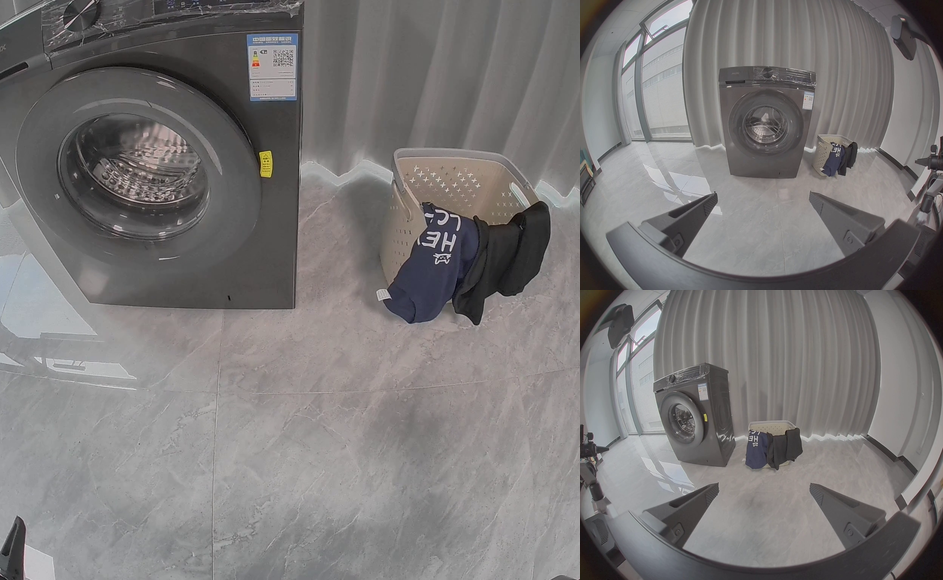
Q: How far is the spot at [720, 66] beyond the spot at [840, 188] as seen from the camera?
A. 10 cm
B. 16 cm
C. 6 cm
A: B.
Q: How far back is the beige laundry basket at pixel [825, 145] relative to the spot at [799, 225], as seen by the camera?
A. 9 cm
B. 13 cm
C. 19 cm
D. 28 cm
A: D.
Q: Judging from the image, how far is the beige laundry basket at pixel [825, 145] from the spot at [802, 117]?
A. 158 cm
B. 316 cm
C. 79 cm
D. 39 cm
A: D.
Q: Where along the depth axis is the spot at [800, 137], counting from the camera?
A. 129 cm
B. 17 cm
C. 33 cm
D. 65 cm
A: D.
